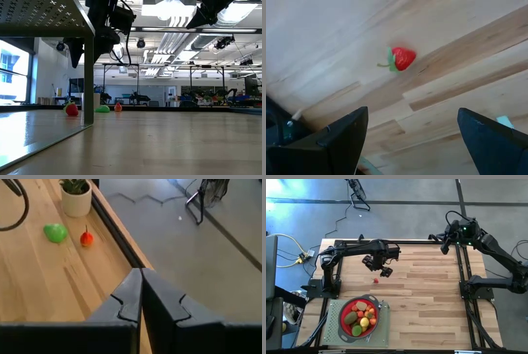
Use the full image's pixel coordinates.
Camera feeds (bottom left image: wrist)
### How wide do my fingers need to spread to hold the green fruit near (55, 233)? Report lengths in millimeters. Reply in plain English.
Around 54 millimeters across.

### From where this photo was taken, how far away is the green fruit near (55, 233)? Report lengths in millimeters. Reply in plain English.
Roughly 501 millimeters.

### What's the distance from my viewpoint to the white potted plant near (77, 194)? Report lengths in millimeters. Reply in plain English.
532 millimeters, roughly.

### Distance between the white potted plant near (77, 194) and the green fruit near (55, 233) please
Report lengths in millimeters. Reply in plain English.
Just about 110 millimeters.

